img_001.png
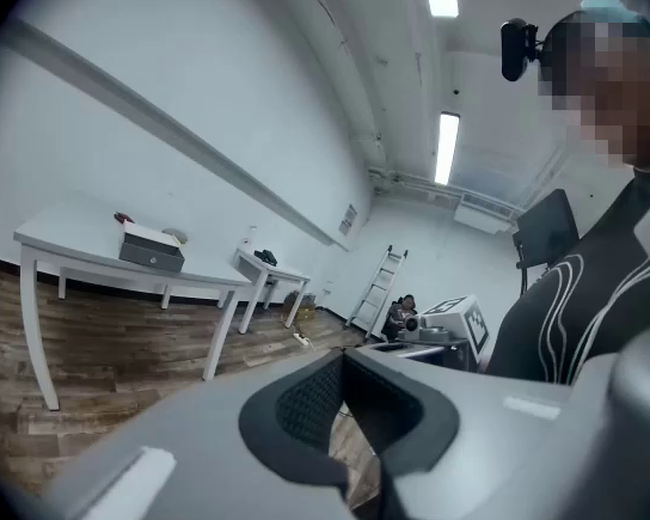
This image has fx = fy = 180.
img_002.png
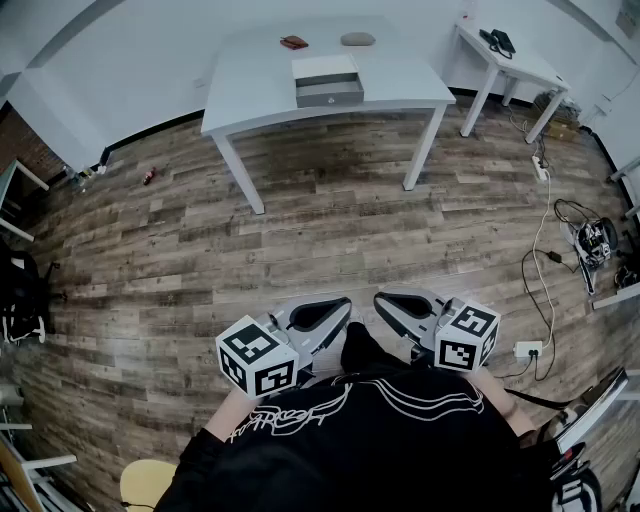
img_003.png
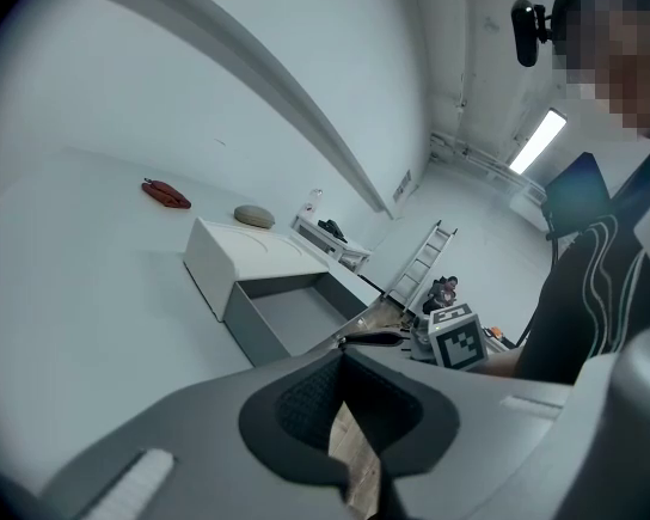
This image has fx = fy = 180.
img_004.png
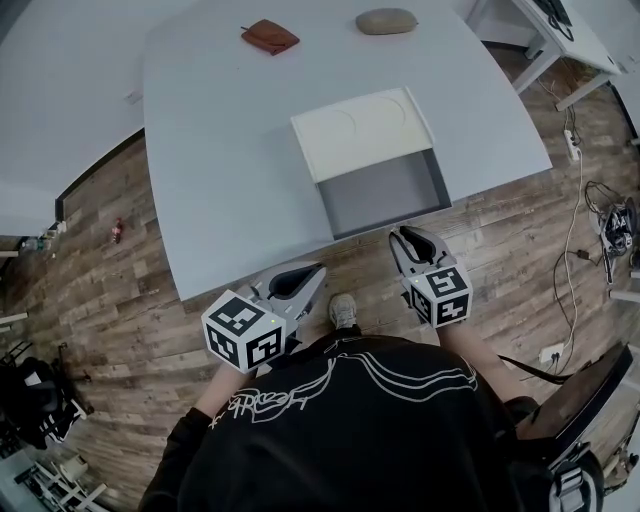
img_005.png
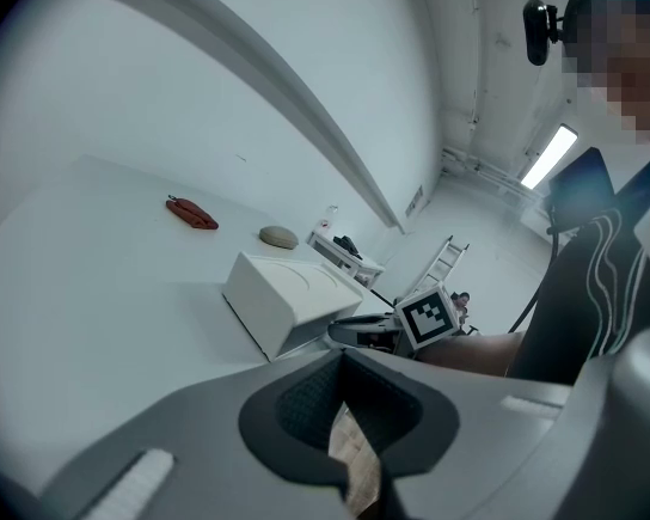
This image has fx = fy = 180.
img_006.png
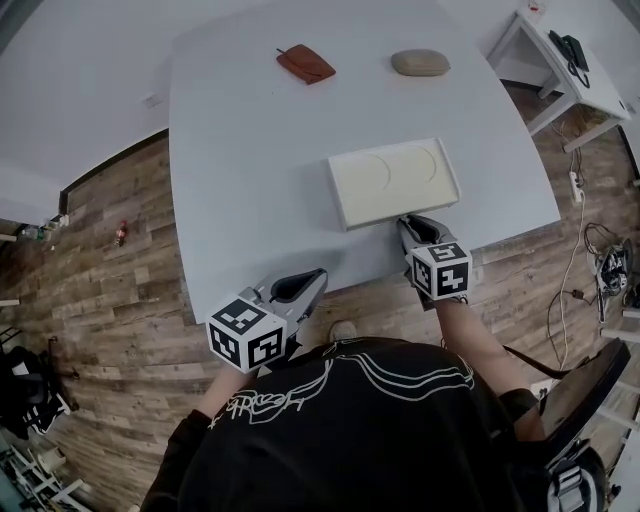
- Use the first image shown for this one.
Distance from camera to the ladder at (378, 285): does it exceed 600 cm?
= No.
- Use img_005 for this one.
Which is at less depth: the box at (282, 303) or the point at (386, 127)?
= box at (282, 303)
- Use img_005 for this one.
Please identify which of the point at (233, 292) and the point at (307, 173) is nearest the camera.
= point at (233, 292)
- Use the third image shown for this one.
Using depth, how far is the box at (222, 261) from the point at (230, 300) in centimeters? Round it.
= 4
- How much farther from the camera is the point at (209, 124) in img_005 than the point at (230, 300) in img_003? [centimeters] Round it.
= 47
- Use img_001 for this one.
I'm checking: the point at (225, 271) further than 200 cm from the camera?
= No.
